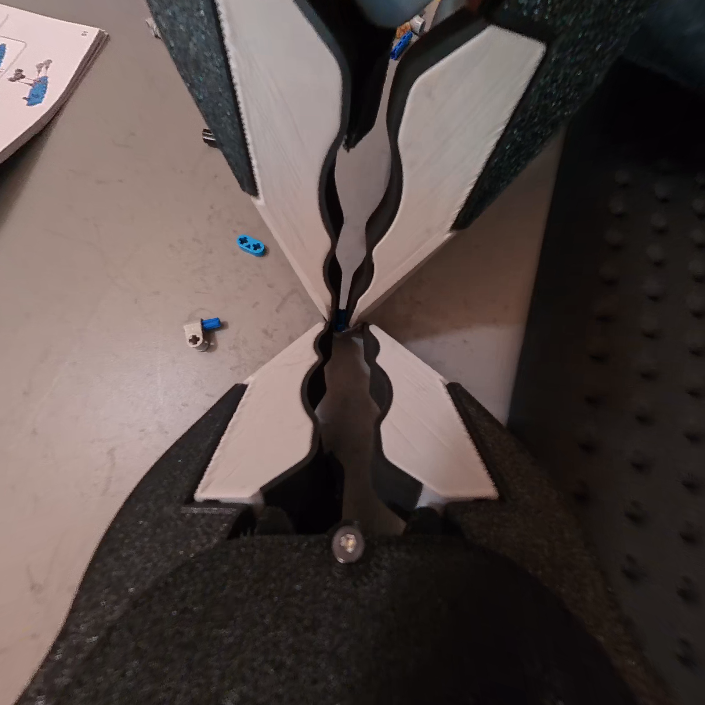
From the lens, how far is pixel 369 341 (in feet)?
0.416

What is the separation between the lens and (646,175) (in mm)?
172

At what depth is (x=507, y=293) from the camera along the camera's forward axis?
0.169 m

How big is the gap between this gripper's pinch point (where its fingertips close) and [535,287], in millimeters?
107

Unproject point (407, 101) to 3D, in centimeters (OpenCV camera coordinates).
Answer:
(1.2, -5.4, 6.4)

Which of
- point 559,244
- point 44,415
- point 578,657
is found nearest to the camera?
point 578,657

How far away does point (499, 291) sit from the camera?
0.169 m

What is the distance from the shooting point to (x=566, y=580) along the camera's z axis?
5.1cm

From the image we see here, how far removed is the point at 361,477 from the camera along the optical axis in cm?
13.9

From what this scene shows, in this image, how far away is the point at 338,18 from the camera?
6.2 cm

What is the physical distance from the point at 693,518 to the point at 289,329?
0.198m

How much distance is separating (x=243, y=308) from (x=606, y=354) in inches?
7.14

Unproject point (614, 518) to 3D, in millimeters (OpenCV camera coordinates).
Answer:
(109, 69, 123)

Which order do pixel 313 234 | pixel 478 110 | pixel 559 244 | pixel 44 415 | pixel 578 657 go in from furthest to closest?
pixel 559 244, pixel 44 415, pixel 313 234, pixel 478 110, pixel 578 657

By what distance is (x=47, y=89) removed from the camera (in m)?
0.173

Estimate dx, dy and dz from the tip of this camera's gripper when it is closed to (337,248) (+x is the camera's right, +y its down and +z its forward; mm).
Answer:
(-8, -44, 15)

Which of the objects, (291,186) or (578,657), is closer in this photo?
(578,657)

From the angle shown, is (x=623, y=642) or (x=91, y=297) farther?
(x=91, y=297)

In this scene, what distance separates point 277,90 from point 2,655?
213mm

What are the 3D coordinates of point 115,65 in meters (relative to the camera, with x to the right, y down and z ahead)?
(-0.148, -0.180, 0.185)

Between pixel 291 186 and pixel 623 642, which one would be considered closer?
pixel 623 642

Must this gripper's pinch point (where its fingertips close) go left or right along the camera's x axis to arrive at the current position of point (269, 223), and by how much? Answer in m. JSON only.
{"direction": "left", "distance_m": 0.026}

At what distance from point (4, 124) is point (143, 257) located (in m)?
0.109

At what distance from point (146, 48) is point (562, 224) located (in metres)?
0.282

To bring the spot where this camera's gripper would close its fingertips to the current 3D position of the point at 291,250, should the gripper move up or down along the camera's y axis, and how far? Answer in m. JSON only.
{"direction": "up", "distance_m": 0.019}

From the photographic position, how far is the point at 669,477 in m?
0.129

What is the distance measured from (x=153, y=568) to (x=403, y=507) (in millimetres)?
52
